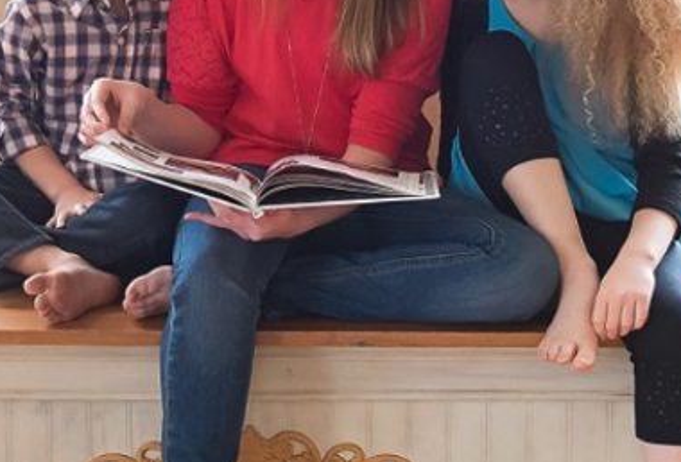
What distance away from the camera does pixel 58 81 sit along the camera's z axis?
227 centimetres

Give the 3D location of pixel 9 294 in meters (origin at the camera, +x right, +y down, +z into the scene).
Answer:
(-0.40, 0.08, 2.13)

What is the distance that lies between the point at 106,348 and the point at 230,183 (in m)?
0.26

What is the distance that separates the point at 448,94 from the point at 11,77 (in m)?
0.56

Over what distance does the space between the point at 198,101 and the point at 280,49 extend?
0.13 metres

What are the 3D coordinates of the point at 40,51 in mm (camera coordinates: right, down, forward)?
(-388, -233, 2267)

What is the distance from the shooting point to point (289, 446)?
206 centimetres

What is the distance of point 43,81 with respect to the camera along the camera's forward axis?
7.47 ft

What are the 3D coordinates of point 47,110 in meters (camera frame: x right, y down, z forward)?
(-0.38, -0.16, 2.28)

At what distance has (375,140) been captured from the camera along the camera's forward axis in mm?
2140

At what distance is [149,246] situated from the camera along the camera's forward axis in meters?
2.16

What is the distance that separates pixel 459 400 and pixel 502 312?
0.39 ft

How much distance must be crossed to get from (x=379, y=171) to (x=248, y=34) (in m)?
0.28

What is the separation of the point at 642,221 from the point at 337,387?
402 millimetres

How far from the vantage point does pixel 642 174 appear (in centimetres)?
210

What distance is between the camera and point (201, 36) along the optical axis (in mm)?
2197

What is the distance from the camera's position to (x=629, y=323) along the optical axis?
1.96m

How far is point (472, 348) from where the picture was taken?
2.03 meters
